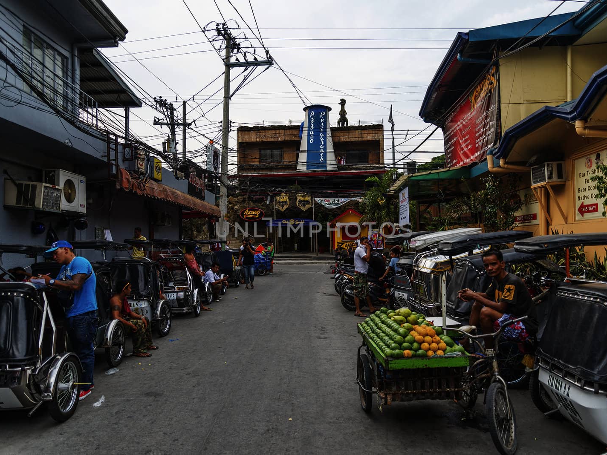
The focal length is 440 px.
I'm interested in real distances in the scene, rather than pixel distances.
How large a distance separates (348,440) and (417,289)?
5.68 meters

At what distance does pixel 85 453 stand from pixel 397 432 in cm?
300

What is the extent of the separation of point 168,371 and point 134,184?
7.82m

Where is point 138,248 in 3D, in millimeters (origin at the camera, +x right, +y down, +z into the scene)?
(-5459, 686, 14546)

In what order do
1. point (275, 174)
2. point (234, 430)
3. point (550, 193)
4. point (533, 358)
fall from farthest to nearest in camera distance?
point (275, 174) → point (550, 193) → point (533, 358) → point (234, 430)

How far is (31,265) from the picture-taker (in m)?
7.95

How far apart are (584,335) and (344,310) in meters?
8.77

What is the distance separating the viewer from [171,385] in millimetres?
6039

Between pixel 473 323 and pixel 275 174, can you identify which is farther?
pixel 275 174

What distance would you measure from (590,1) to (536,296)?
623cm

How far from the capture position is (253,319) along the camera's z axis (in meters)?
10.9

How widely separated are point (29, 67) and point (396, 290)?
10409 millimetres

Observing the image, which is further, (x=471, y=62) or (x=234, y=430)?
(x=471, y=62)

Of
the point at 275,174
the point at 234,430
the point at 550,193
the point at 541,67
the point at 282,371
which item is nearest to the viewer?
the point at 234,430

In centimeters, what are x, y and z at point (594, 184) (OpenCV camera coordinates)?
(616, -91, 910)

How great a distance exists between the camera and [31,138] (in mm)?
10021

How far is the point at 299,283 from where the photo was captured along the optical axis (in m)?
19.0

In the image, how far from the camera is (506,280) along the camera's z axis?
5.40 m

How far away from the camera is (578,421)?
3.81 meters

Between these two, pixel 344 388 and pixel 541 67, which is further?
pixel 541 67

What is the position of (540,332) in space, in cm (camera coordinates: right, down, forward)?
(298, 131, 542)

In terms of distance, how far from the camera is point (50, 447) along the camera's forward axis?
4.25 meters

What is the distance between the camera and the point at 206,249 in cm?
2886
